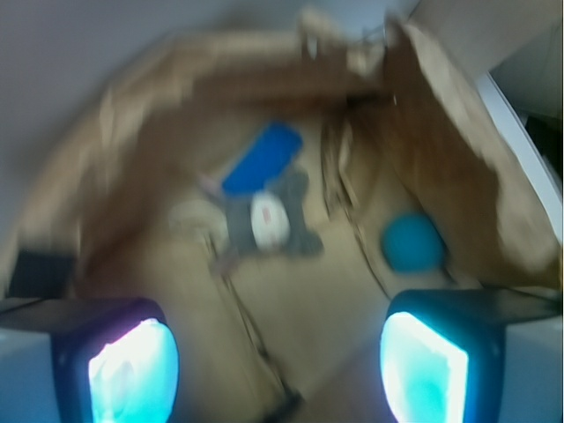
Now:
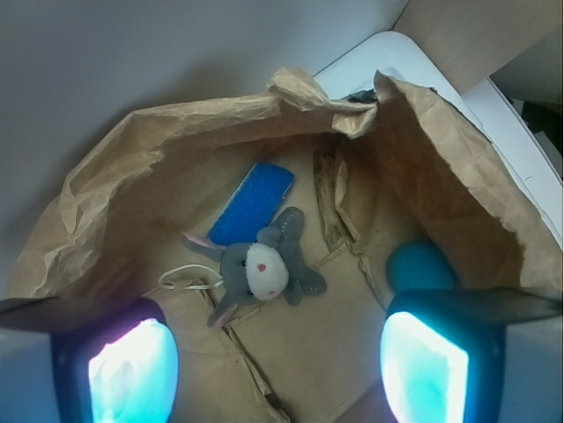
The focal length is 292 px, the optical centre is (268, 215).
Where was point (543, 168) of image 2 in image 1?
[535, 165]
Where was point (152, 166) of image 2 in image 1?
[181, 100]
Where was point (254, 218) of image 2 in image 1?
[262, 173]
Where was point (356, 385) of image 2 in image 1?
[342, 347]
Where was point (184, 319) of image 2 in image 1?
[186, 265]
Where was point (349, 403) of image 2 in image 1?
[333, 363]
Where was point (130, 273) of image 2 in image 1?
[140, 216]
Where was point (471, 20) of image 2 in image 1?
[477, 15]
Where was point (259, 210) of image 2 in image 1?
[268, 166]
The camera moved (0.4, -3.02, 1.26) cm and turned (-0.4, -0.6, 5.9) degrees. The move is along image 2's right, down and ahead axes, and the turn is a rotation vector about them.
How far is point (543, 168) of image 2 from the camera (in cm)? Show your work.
In image 1: (535, 165)
Lens distortion: too large to triangulate
Estimated depth ≈ 21.3 cm
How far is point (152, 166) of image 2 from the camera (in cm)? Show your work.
In image 1: (181, 100)
Lens distortion: small
Corrected for the turn = (181, 100) rotated by (0.4, 0.6, -5.9) degrees = (173, 107)
Parallax in y = 107 − 166 = -59 px
Pixels from centre = 107 − 215 = -108 px
Depth = (focal length × move down − pixels from centre × move ahead) ÷ parallax = (292 × (-3.02) − (-108) × 1.26) ÷ (-59) = (-881.84 − (-136.08)) ÷ (-59) = -745.76 ÷ (-59) = 12.6 cm
